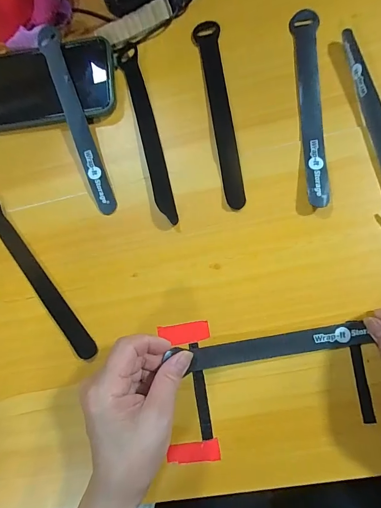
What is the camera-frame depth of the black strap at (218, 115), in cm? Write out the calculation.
Edges: (205, 21), (233, 211)
Actual size across the view ≈ 18.8 cm
Apparent size = √((233 - 205)² + (211 - 21)²) = 192 px
Focal length ≈ 320 px
Depth = focal length × actual size / apparent size = 320 × 18.8 / 192 = 31.3 cm
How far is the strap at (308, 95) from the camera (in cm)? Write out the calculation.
Edges: (302, 9), (315, 207)
Actual size across the view ≈ 18.5 cm
Apparent size = √((315 - 302)² + (207 - 9)²) = 198 px
Depth = focal length × actual size / apparent size = 320 × 18.5 / 198 = 29.9 cm
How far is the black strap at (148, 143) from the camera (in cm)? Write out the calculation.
Edges: (125, 47), (172, 225)
Actual size across the view ≈ 18.5 cm
Apparent size = √((172 - 125)² + (225 - 47)²) = 184 px
Depth = focal length × actual size / apparent size = 320 × 18.5 / 184 = 32.2 cm
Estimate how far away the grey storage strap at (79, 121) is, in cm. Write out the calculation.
Edges: (44, 27), (108, 215)
Actual size across the view ≈ 20.3 cm
Apparent size = √((108 - 44)² + (215 - 27)²) = 199 px
Depth = focal length × actual size / apparent size = 320 × 20.3 / 199 = 32.6 cm
